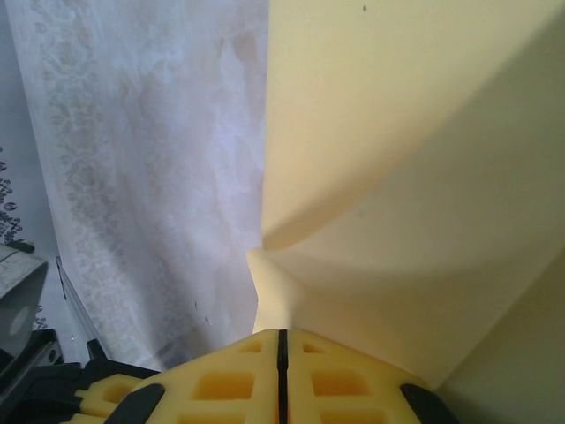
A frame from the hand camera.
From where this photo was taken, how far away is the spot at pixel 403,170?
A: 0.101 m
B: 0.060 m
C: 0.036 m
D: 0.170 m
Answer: B
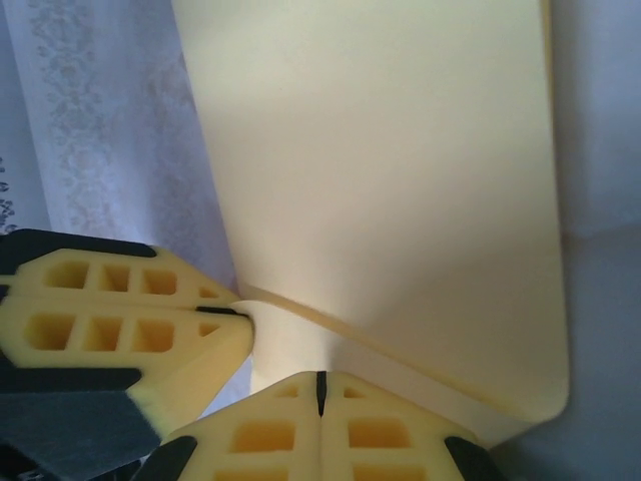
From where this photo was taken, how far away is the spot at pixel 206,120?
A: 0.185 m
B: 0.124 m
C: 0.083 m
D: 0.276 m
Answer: B
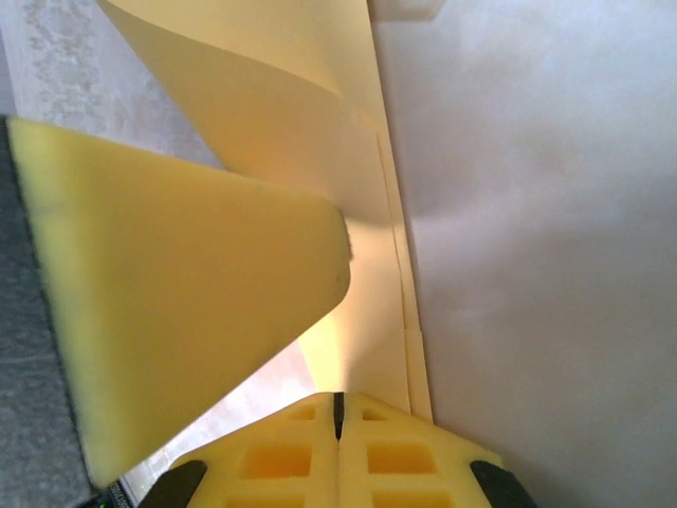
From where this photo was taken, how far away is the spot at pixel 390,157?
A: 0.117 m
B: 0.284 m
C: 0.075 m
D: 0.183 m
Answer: C
